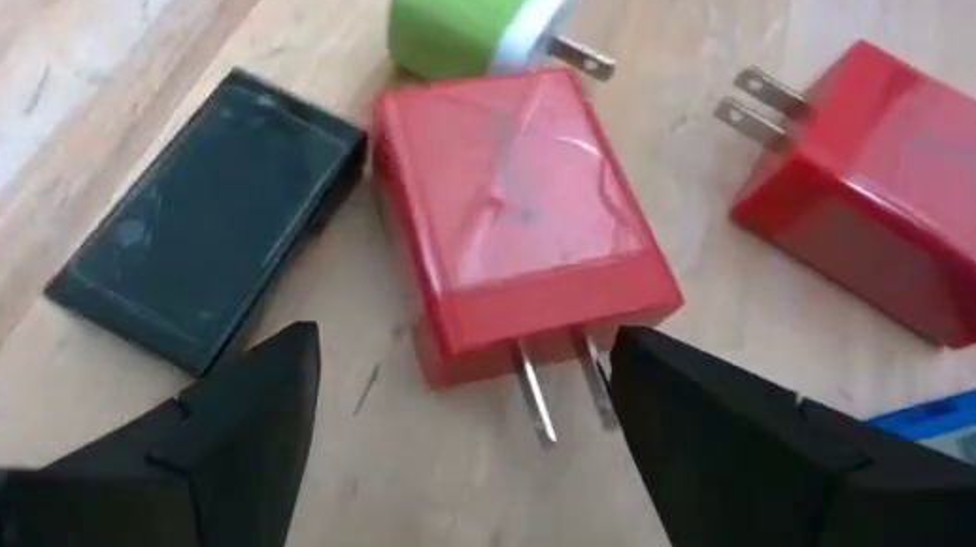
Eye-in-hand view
If the dark grey flat block at (214, 221) were moved slightly leftward in the frame, would it get farther from the red plug-in charger in the image?
A. yes B. no
A. yes
If a tool sweeps the red plug-in charger rightward in the camera image, does the red plug-in charger get closer to the dark grey flat block at (214, 221)?
A. yes B. no
B. no
